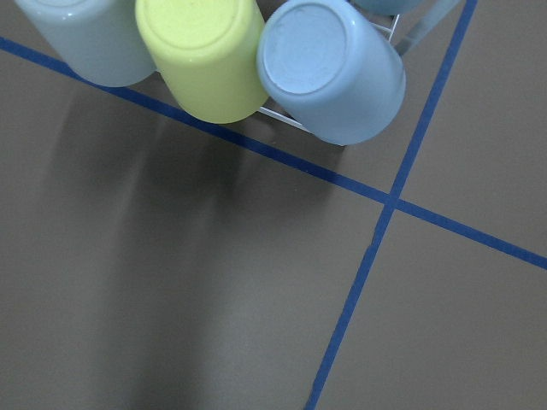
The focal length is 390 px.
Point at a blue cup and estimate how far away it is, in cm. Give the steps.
Pixel: (329, 68)
Endpoints: (288, 113), (372, 25)
Size in the image = sqrt((372 - 288)**2 + (113 - 25)**2) = 122 px
True size ~ 5.9 cm
Distance = focal length * true size / size in the image = 390 * 5.9 / 122 = 18.9 cm
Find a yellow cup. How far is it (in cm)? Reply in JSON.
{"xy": [205, 56], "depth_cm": 18.7}
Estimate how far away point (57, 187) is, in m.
0.338
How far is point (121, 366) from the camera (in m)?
0.345
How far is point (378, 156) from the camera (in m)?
0.354
